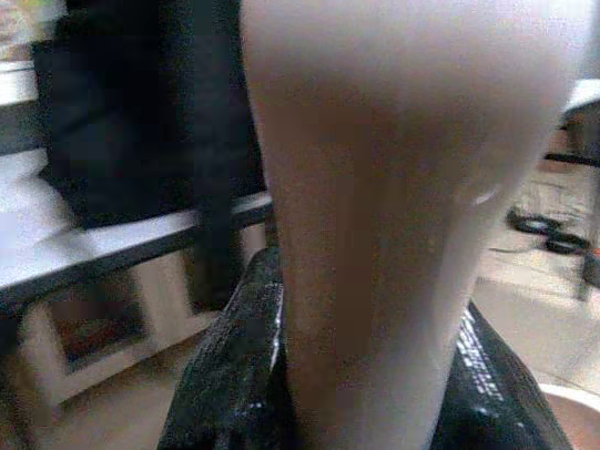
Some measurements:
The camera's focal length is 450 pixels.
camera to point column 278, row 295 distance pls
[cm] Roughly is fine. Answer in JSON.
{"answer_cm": 7}
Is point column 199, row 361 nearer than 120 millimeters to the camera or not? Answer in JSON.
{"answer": true}
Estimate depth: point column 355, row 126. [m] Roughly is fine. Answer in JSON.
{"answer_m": 0.05}
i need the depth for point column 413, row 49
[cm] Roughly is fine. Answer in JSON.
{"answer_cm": 4}
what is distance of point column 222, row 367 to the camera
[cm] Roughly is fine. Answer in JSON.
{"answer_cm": 6}
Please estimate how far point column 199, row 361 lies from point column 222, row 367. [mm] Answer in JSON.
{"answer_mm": 4}
